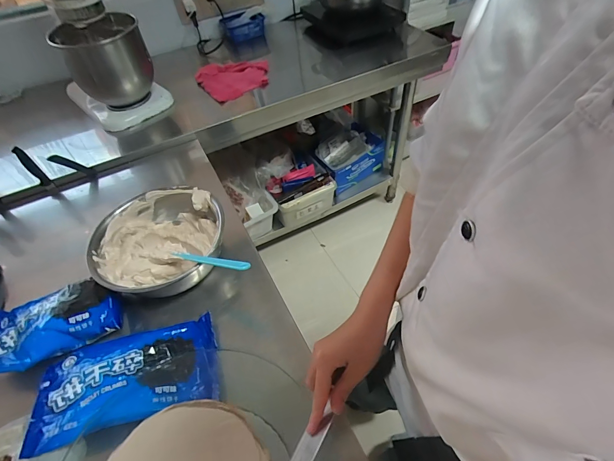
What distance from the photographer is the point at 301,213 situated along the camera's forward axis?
150.1 cm

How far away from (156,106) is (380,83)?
29.64 inches

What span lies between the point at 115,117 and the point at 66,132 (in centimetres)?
44.0

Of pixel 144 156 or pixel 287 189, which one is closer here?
pixel 144 156

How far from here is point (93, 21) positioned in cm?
86.4

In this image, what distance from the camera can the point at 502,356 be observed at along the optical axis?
0.684ft

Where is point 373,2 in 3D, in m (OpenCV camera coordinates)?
(0.242, -0.833, 1.223)

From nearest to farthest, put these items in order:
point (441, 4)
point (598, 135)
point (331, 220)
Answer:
1. point (598, 135)
2. point (441, 4)
3. point (331, 220)

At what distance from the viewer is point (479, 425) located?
9.67 inches

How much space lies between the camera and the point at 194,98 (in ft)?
4.425

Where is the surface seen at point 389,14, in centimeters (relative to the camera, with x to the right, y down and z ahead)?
(30.1, -78.5, 121.5)

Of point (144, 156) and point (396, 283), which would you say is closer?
point (396, 283)

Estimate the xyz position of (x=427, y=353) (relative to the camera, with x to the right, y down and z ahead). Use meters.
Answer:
(0.100, 0.101, 0.275)

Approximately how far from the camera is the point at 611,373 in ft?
0.532

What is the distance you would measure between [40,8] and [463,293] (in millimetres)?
1456

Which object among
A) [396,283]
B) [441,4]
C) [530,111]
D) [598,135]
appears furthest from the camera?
[441,4]

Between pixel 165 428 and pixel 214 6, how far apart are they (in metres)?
1.620

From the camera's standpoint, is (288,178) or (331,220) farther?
(331,220)

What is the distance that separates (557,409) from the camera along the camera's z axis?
18.2cm

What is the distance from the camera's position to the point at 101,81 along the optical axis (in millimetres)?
940

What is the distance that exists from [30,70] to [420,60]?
1.416 meters

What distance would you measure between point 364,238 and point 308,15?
44.03 inches

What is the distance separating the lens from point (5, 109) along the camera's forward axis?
1.161 m
